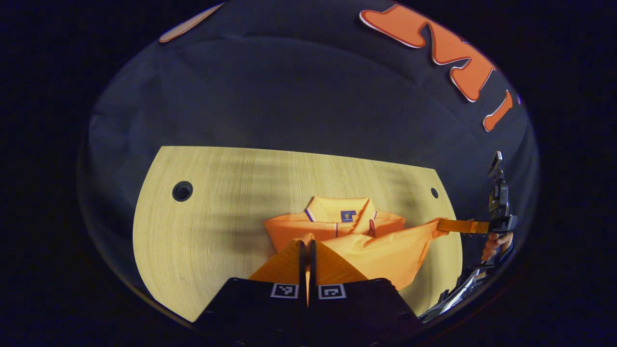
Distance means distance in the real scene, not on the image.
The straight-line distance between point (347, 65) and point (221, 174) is 36.5cm.
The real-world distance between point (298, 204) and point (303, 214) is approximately 2.9cm.
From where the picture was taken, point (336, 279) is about 7.6cm away.
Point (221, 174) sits 32.8cm from the camera.
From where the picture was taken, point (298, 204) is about 33.3cm away.
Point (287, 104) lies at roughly 26.0cm from the camera.
